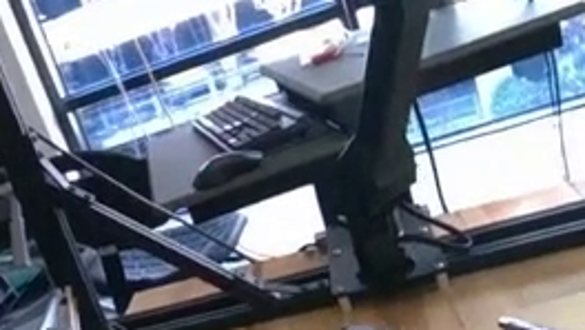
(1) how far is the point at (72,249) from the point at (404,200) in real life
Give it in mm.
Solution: Somewhere around 389mm.
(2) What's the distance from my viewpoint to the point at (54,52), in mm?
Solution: The depth is 4406mm.
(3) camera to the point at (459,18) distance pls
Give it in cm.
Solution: Approximately 151.5cm.
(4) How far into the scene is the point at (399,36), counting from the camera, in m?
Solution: That's 0.675m.
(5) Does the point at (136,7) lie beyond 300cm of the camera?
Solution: yes
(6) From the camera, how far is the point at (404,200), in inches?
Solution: The point at (404,200) sits about 33.4in away.
